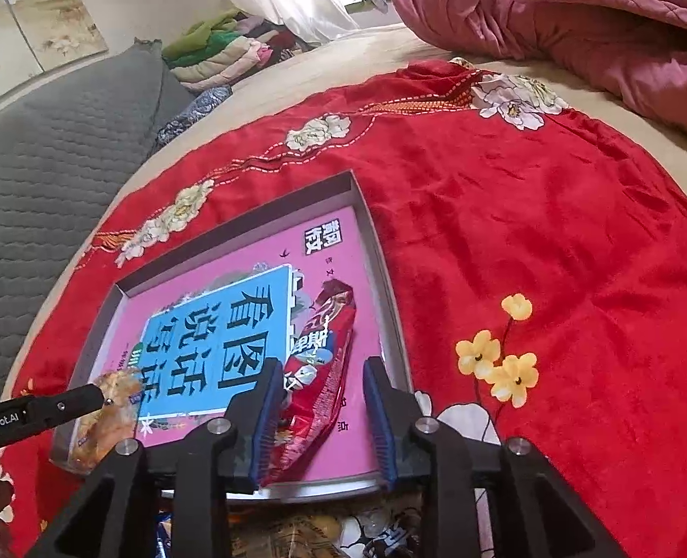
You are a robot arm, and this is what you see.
I'd like the distance from the camera to point column 144, row 141. -> Roughly 0.985 metres.
Which object has the greater depth, point column 302, row 479 or point column 192, row 50? -> Point column 192, row 50 is the farther one.
Report the depth value at point column 459, row 235. -> Roughly 0.186 metres from the viewpoint.
